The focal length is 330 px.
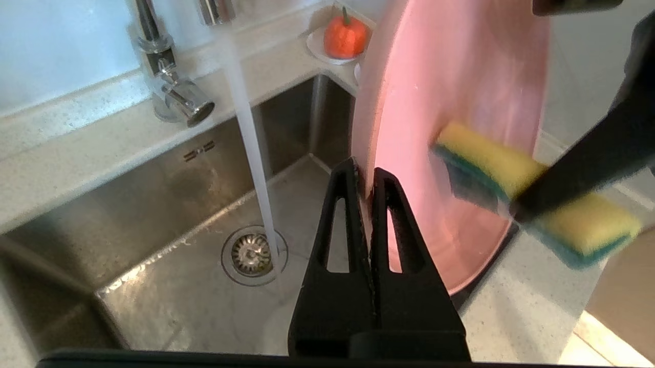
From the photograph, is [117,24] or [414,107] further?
[117,24]

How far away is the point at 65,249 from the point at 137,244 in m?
0.11

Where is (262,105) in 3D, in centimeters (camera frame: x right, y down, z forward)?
(-10.7, -13.7, 54.4)

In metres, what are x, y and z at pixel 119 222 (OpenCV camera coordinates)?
(-0.302, 0.048, 0.485)

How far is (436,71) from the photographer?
0.16 m

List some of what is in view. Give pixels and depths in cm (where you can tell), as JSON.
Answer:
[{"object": "stream", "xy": [251, 138]}, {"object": "drain strainer", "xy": [253, 252], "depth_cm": 63.4}, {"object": "plate", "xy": [450, 91], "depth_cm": 17.4}]

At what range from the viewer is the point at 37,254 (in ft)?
1.36

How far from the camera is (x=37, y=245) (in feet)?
1.34

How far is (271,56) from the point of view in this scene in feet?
1.94

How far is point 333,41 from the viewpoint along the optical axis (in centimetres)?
57.9

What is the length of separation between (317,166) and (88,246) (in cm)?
44.6

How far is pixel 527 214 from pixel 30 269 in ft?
1.77

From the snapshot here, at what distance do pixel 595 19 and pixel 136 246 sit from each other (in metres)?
0.71

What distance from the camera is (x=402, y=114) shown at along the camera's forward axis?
15.2 centimetres

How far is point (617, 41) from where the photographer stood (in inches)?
15.00

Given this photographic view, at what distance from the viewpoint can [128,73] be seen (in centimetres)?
45.7

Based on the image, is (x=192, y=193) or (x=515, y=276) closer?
(x=515, y=276)

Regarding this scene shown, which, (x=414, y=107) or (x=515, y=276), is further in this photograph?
(x=515, y=276)
